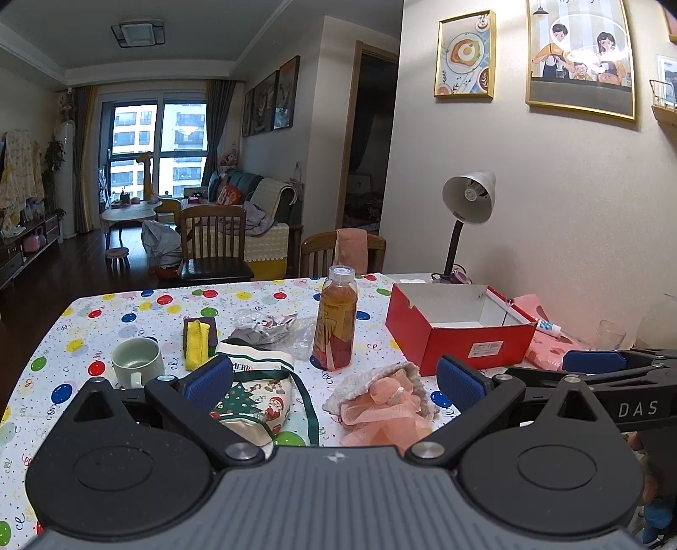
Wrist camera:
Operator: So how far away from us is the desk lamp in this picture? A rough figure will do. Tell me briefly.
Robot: 78 cm, roughly.
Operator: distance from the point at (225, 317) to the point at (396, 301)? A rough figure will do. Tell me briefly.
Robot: It's about 39 cm.
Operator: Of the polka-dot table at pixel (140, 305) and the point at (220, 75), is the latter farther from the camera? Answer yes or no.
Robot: yes
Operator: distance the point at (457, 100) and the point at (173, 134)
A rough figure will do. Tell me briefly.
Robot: Close to 466 cm.
